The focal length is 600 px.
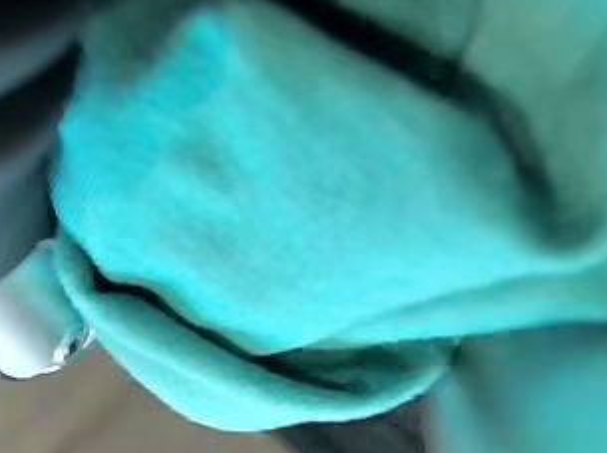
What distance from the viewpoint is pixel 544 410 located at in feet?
0.313

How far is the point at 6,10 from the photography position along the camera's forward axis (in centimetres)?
6.4

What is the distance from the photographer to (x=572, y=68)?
0.077 metres

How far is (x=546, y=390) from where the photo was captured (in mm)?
96

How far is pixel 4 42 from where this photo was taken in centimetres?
6.4
